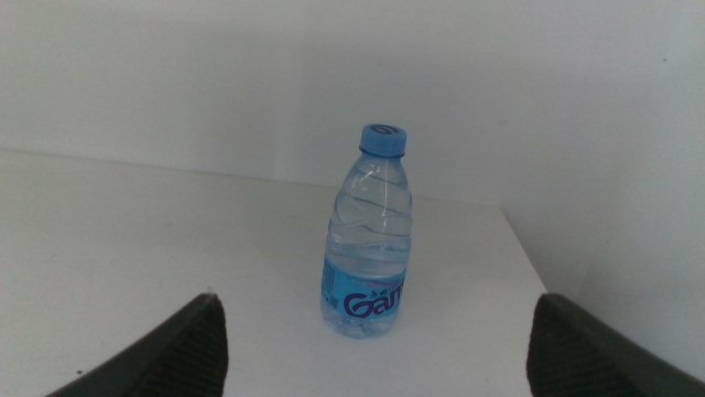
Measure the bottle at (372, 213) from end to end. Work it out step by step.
True size ≈ 16.4 cm
Opposite edges: (354, 337), (385, 125)
Size in the image = sqrt((385 - 354)^2 + (337 - 125)^2) = 214 px
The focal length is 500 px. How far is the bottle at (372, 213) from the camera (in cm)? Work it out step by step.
Distance from the camera = focal length * true size / size in the image = 500 * 16.4 / 214 = 38.3 cm
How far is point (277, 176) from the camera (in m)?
0.65
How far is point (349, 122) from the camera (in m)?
0.61
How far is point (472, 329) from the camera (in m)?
0.42
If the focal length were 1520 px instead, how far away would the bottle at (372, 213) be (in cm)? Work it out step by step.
Distance from the camera = focal length * true size / size in the image = 1520 * 16.4 / 214 = 116.5 cm
